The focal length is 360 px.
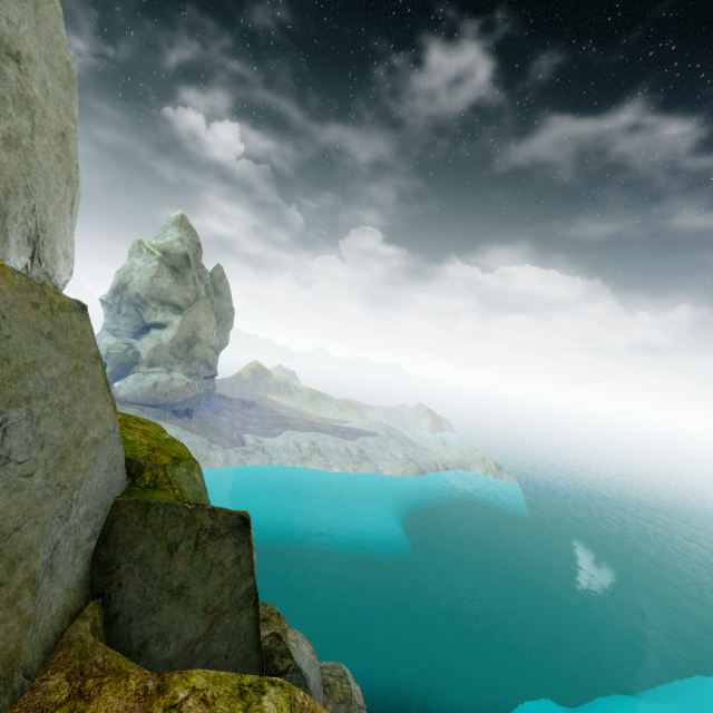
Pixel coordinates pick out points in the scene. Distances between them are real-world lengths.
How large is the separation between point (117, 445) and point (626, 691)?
157 ft

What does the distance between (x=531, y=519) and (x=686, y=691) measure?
33.8 meters

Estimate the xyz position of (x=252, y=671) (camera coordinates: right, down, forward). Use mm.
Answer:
(-2566, 7752, 8781)

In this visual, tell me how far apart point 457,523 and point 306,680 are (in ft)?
165

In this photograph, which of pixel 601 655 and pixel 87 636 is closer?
pixel 87 636

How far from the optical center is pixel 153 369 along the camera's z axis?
45.8 metres

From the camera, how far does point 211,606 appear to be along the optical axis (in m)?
8.52

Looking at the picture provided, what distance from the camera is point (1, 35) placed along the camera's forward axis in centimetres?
872

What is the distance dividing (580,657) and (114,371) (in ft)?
195

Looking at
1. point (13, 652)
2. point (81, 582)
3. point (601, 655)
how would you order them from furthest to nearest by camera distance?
point (601, 655) → point (81, 582) → point (13, 652)

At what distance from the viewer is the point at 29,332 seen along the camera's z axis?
21.5 feet

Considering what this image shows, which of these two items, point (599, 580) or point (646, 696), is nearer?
point (646, 696)

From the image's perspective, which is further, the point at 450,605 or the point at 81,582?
the point at 450,605

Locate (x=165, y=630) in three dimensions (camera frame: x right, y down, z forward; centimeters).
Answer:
(-416, 596, 777)

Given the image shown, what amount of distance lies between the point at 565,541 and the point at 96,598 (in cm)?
7638

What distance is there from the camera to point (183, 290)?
52.8 m

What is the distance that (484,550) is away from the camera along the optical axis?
52469mm

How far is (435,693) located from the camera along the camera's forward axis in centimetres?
2938

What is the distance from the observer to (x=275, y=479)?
44562mm

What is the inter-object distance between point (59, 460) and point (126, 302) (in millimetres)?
53626

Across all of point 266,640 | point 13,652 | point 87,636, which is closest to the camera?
point 13,652

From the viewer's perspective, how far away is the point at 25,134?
9.41m

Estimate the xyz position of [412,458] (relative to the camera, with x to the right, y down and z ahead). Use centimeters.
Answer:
(893, 1617, 5656)
